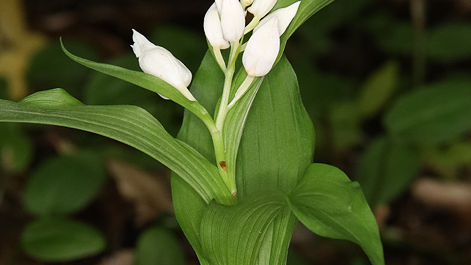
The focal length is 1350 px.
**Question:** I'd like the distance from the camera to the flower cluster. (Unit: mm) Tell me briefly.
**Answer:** The distance from the camera to the flower cluster is 380 millimetres.

